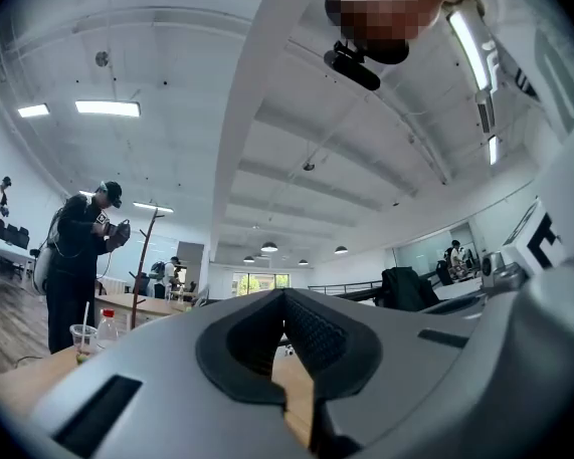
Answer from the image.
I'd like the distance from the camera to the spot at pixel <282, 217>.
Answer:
The camera is 536 cm from the spot at pixel <282, 217>.
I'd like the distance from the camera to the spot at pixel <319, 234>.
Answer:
The camera is 662 cm from the spot at pixel <319, 234>.
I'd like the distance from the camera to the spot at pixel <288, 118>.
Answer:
The camera is 214 cm from the spot at pixel <288, 118>.
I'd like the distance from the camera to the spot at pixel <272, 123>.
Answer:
The camera is 207 cm from the spot at pixel <272, 123>.
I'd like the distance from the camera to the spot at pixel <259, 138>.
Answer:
The camera is 259 cm from the spot at pixel <259, 138>.
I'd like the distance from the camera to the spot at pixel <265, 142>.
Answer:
The camera is 269 cm from the spot at pixel <265, 142>.
